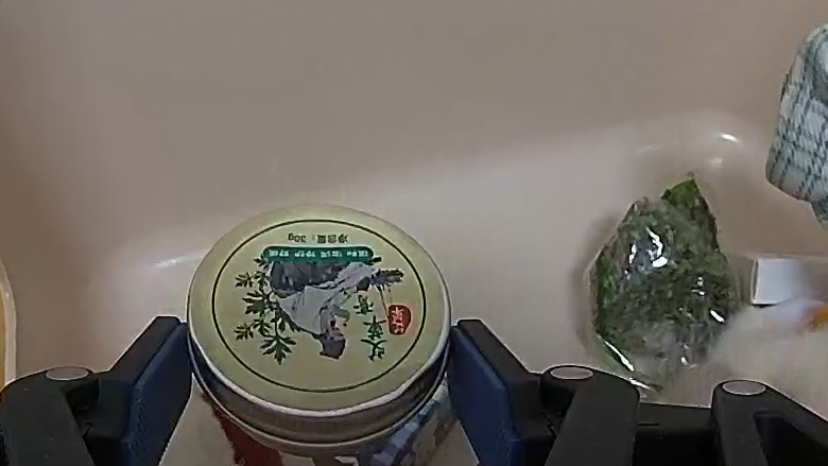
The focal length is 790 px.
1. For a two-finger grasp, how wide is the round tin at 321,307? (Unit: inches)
1.9 in
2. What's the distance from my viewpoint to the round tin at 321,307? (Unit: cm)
14.5 cm
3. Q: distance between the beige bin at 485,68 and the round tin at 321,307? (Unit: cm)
14.1 cm
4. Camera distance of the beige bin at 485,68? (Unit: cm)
26.2 cm
